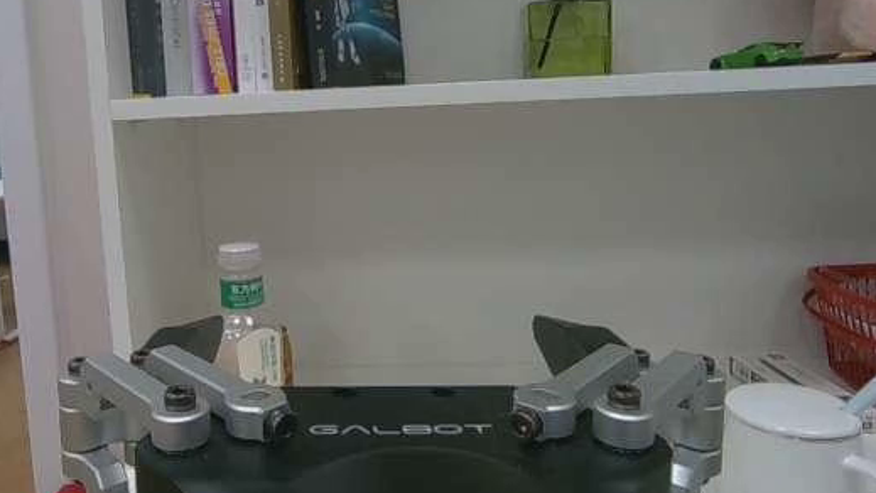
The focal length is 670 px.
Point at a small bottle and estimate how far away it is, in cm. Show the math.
Position in the image: (569, 27)
Opposite edges: (527, 25), (610, 25)
Apparent span = 610 - 527 = 83 px
Actual span ~ 9.1 cm
Depth = focal length * actual span / apparent span = 670 * 9.1 / 83 = 73.5 cm
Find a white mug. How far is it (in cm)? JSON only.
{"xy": [794, 466], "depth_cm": 45.5}
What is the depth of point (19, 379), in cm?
262.1
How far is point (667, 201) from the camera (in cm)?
79.2
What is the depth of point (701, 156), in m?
0.78
